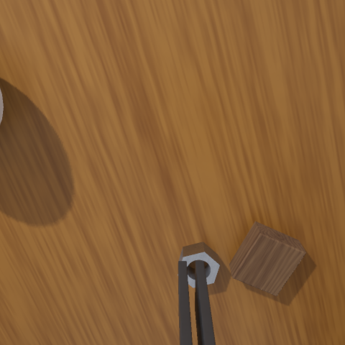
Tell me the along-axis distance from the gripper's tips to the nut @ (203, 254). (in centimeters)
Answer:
The nut @ (203, 254): 9.3 centimeters.
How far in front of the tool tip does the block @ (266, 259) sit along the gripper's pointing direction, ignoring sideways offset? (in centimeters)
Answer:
Close to 8.8 centimeters.
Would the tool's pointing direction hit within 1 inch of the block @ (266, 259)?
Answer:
Nope.
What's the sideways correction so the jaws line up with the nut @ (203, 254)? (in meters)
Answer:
0.014 meters right or so.
